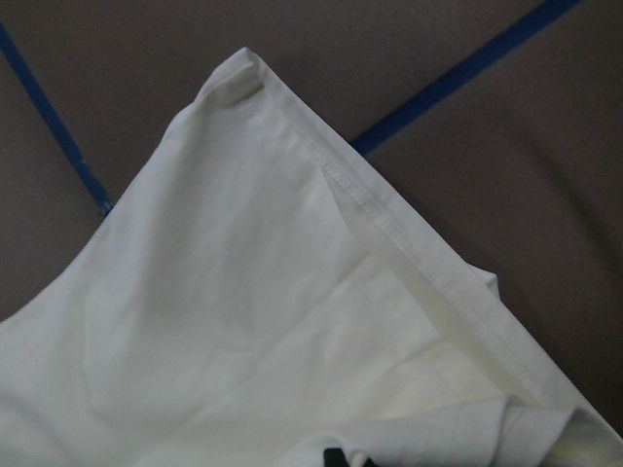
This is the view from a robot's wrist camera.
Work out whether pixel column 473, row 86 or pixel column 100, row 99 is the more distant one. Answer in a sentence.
Comparing pixel column 100, row 99 and pixel column 473, row 86, the more distant object is pixel column 100, row 99.
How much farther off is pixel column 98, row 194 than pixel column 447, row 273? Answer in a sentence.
From the viewpoint, pixel column 98, row 194 is farther than pixel column 447, row 273 by approximately 0.059 meters.
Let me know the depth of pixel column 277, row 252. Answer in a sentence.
The z-distance from the camera to pixel column 277, row 252 is 0.241 meters.
